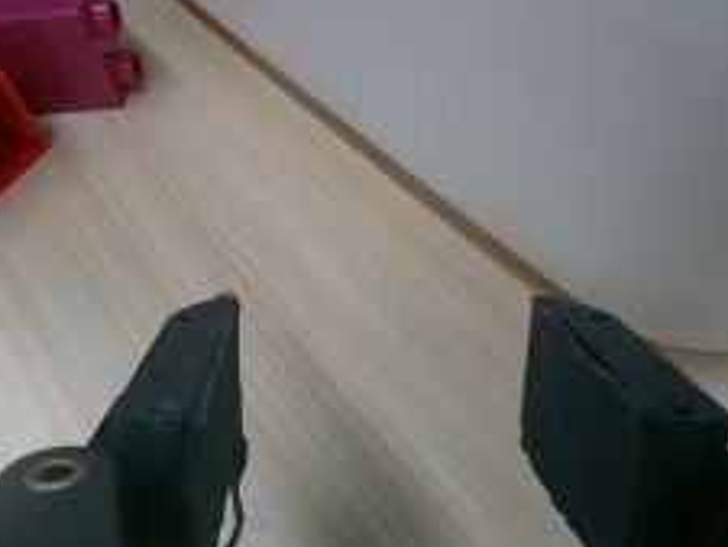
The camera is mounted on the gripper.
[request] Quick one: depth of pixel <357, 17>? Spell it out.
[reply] Thirteen centimetres.
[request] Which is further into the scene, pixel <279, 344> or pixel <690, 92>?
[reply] Pixel <279, 344>.
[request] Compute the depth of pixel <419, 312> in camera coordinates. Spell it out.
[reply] Fifteen centimetres.
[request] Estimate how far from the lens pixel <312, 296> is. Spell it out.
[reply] Sixteen centimetres.
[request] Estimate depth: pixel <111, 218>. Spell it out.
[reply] Seventeen centimetres.
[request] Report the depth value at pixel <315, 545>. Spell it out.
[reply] Thirteen centimetres.
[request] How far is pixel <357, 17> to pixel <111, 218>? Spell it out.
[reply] Eight centimetres.
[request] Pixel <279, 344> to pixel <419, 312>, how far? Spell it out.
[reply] Three centimetres.
